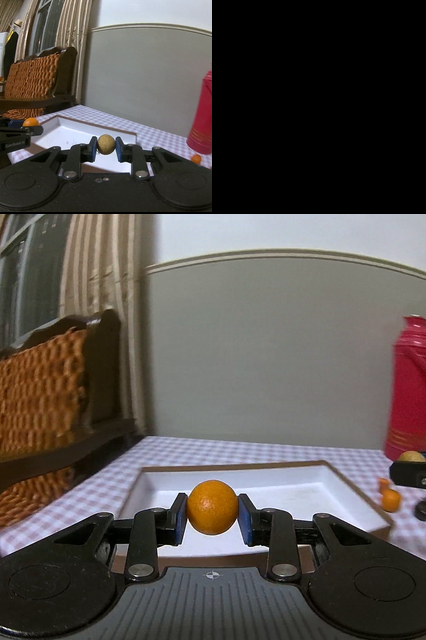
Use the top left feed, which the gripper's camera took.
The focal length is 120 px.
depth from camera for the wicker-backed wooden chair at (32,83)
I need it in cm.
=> 87.5 cm
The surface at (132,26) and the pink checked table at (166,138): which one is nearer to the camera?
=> the pink checked table at (166,138)
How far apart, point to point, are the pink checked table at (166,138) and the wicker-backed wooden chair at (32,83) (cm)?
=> 102.5 cm
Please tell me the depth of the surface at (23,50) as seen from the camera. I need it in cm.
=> 150.7 cm
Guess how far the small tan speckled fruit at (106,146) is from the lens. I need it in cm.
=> 12.5 cm
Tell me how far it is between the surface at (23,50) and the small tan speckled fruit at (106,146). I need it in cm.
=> 216.6 cm
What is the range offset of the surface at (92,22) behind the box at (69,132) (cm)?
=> 33.0 cm
